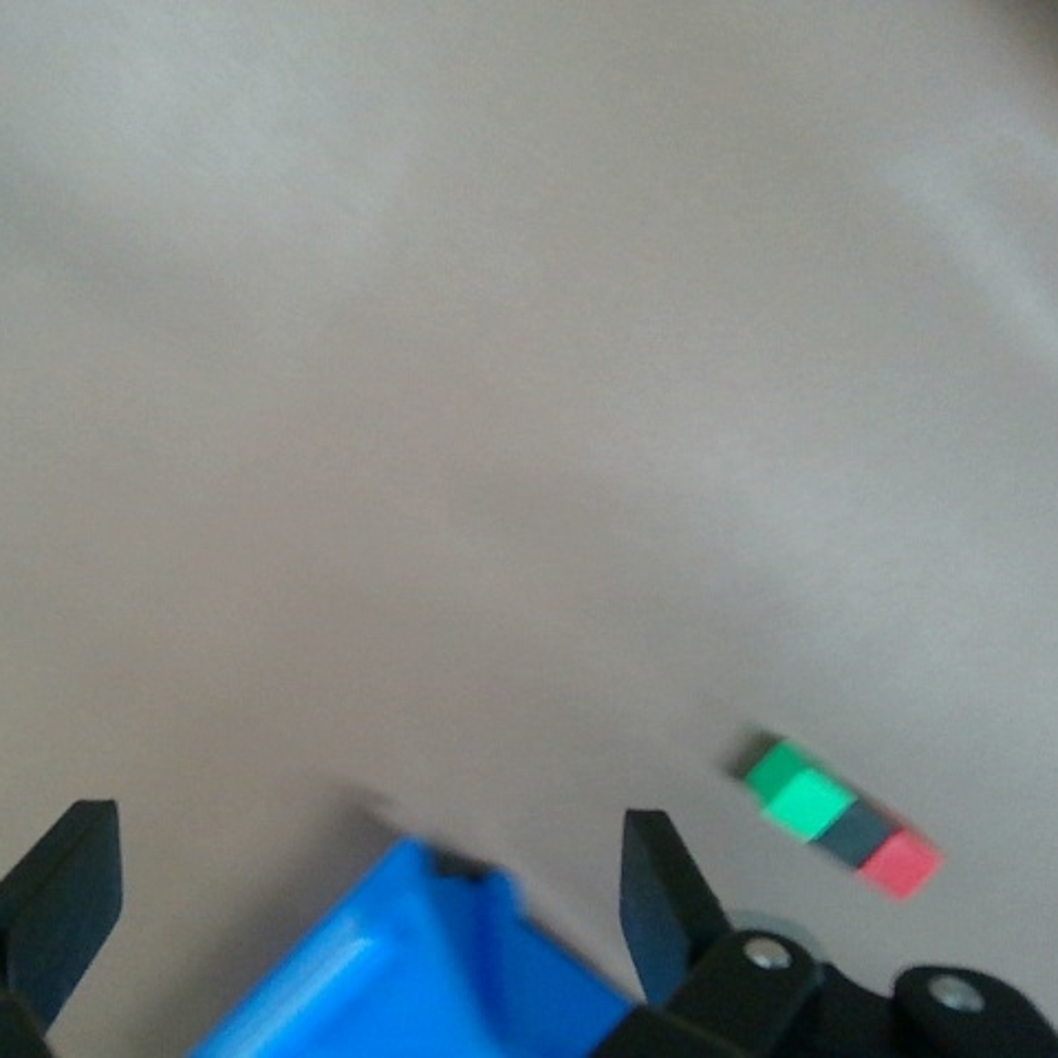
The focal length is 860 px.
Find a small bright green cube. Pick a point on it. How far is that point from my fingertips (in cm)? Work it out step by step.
Where the fingertips would meet: at (372, 861), depth ≈ 16.4 cm
Small bright green cube: at (803, 799), depth ≈ 46.1 cm
Forward = object depth − fingertip depth = 46.1 − 16.4 = 29.7 cm
Right of the fingertips ≈ 21.6 cm
Down from the fingertips ≈ 7.9 cm
Distance = √(forward² + right² + down²) = √(29.7² + 21.6² + 7.9²) = 37.6 cm
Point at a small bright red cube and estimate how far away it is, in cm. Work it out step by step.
Pixel: (907, 860)
Opposite edges: (880, 886), (927, 840)
Size in pixels = √((927 − 880)² + (886 − 840)²) = 66 px
Physical size ≈ 3.6 cm
Depth = focal length × physical size / size in pixels = 860 × 3.6 / 66 = 46.9 cm
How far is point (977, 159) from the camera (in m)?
0.405
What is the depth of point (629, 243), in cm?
42.5
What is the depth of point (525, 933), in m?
0.493
